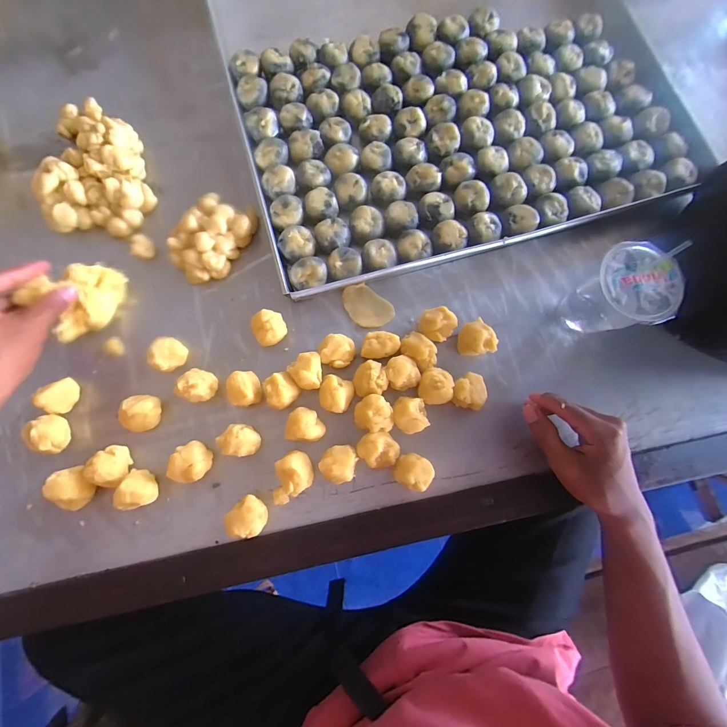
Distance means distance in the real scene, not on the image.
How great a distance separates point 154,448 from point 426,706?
1.112ft

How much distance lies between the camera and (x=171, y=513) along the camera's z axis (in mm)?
332

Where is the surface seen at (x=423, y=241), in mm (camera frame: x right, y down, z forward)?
(65, -132, 379)

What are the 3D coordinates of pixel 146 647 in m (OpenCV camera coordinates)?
(-0.269, 0.351, 0.433)

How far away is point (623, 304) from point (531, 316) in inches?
3.68

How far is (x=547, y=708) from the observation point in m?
0.260

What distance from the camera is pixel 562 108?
1.371 feet

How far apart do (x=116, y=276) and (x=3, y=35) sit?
40.5 centimetres

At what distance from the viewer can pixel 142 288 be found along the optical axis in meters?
0.385

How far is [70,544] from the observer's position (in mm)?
325

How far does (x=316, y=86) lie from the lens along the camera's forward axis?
1.373 feet

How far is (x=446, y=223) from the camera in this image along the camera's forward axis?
38.1 centimetres

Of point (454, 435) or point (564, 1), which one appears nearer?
point (454, 435)

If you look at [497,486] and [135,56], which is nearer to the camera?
[497,486]

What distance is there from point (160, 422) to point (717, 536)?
85.1 cm

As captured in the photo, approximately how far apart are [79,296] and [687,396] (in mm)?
641

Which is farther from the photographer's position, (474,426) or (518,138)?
(518,138)

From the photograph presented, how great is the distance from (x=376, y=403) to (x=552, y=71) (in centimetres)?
47.3

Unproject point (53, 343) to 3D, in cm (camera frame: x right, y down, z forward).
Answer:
(-32.7, -2.1, 36.9)

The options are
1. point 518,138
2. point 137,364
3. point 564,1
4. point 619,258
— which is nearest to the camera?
point 619,258

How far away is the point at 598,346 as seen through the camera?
379mm

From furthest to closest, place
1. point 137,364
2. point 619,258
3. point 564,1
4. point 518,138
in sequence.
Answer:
point 564,1, point 518,138, point 137,364, point 619,258

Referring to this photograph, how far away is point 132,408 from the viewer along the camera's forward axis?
328 millimetres
